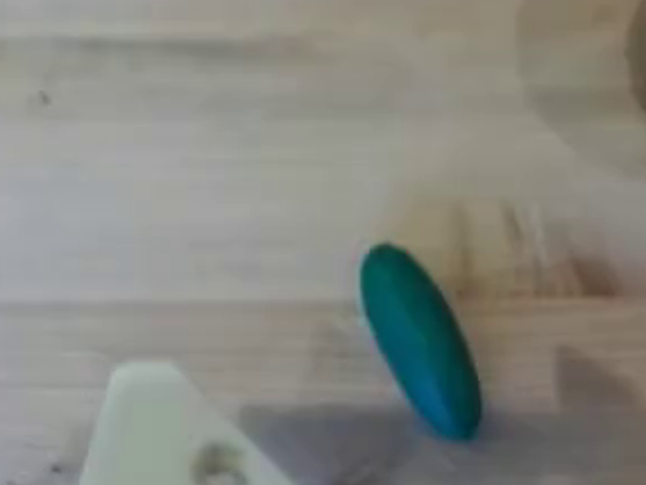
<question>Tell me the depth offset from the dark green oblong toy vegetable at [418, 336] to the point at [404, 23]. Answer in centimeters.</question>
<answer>8.1 centimeters</answer>
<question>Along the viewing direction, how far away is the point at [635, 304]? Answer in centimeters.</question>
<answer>36.8 centimeters</answer>
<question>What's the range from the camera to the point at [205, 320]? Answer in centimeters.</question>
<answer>37.1 centimeters</answer>
